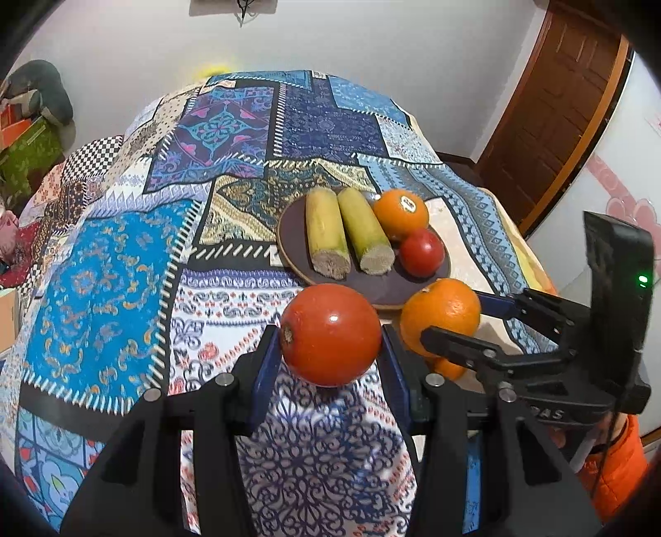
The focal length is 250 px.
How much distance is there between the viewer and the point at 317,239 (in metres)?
0.225

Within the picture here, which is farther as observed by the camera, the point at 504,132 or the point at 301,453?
the point at 504,132

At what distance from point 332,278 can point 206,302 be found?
0.113 metres

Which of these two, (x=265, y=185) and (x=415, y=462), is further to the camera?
(x=265, y=185)

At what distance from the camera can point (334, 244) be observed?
22.1 cm

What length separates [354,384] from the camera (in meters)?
0.172

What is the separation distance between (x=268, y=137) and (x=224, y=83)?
217mm

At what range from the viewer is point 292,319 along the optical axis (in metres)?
0.102

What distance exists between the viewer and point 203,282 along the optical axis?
0.203 m

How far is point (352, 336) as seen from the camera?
97 millimetres

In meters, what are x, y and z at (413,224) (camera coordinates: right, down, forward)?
(0.086, -0.044, 0.255)

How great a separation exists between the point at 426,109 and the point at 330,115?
4.681ft

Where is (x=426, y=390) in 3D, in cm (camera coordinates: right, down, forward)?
(3.1, 4.0, 7.1)

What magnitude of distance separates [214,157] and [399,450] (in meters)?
0.416

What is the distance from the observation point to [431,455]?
0.046 m

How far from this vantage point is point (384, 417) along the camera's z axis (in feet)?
0.505

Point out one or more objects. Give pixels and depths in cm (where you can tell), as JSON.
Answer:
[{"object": "red tomato", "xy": [331, 335], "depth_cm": 9.6}, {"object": "dark plate", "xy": [384, 285], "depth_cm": 24.0}, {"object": "wooden door", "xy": [550, 112]}]

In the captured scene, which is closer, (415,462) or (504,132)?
(415,462)
